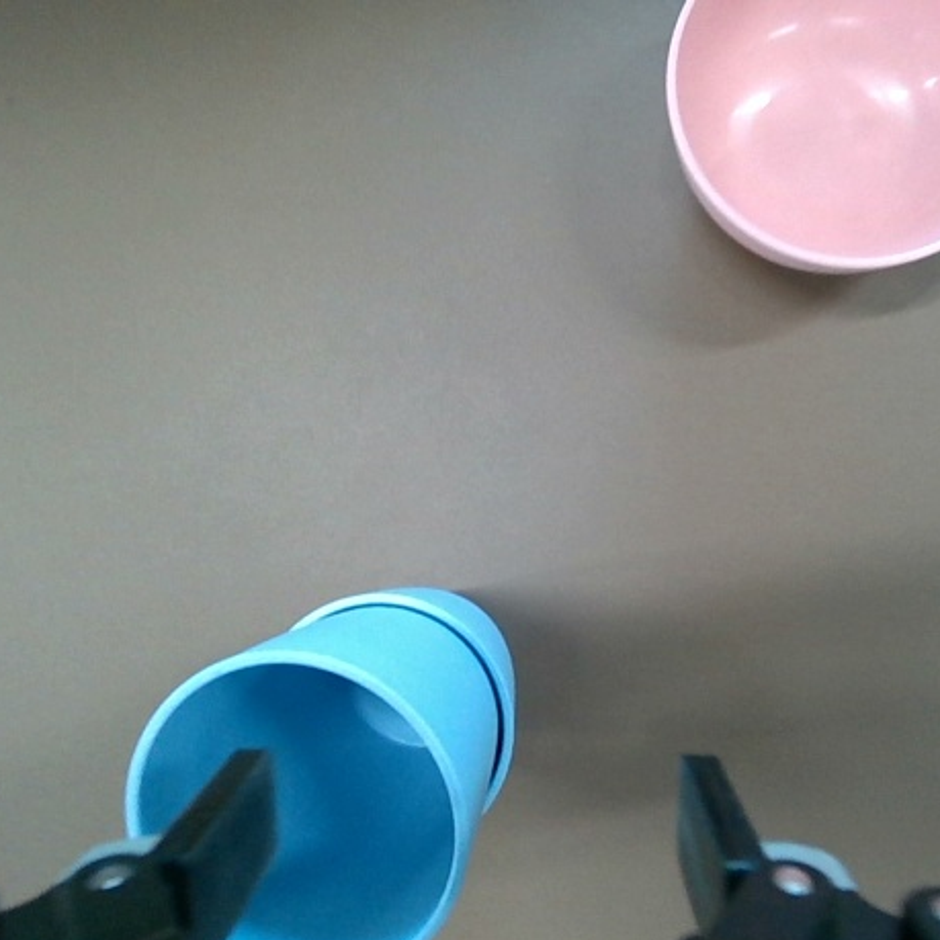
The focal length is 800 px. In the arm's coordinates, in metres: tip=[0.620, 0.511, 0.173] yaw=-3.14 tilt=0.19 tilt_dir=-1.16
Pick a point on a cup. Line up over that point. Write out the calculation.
Cup: at (400, 748)
Going straight down, the gripper lands at: (537, 657)
Gap right in the picture ≈ -0.044 m
Gap up in the picture ≈ -0.021 m
Picture right, in the arm's axes = (cos(yaw), sin(yaw)) = (cos(-3.14), sin(-3.14)) = (-1.000, -0.002)
Picture up, in the arm's axes = (-sin(yaw), cos(yaw)) = (0.002, -1.000)
Move = gap right × picture right + gap up × picture up = -0.044 × (-1.000, -0.002) + (-0.021) × (0.002, -1.000) = (0.044, 0.021) m
Target = tip + move = (0.620, 0.511) + (0.044, 0.021) = (0.664, 0.532) m
Distance to move = √(0.044² + 0.021²) = 0.049 m
Lined up already (within 0.02 m)? 0.049 ≥ 0.02, so no
